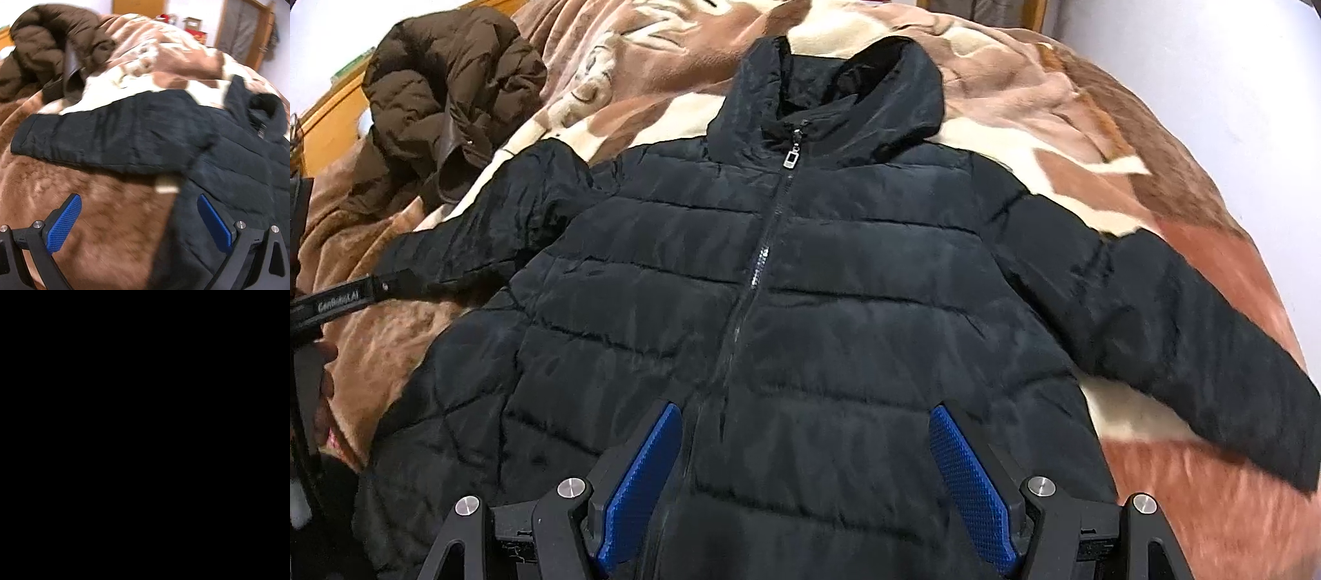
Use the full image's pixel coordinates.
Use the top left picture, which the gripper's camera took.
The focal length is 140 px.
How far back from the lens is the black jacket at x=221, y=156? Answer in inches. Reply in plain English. Measured from the camera, the black jacket at x=221, y=156 is 8.9 inches away.
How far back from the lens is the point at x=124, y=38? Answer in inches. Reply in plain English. Measured from the camera, the point at x=124, y=38 is 20.1 inches away.
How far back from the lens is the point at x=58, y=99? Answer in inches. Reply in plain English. Measured from the camera, the point at x=58, y=99 is 13.1 inches away.
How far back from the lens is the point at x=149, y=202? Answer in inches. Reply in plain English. Measured from the camera, the point at x=149, y=202 is 7.9 inches away.
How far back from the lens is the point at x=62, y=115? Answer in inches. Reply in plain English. Measured from the camera, the point at x=62, y=115 is 10.5 inches away.
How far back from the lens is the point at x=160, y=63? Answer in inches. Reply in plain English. Measured from the camera, the point at x=160, y=63 is 19.0 inches away.
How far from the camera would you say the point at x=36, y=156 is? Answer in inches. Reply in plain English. The camera depth at the point at x=36, y=156 is 8.4 inches.
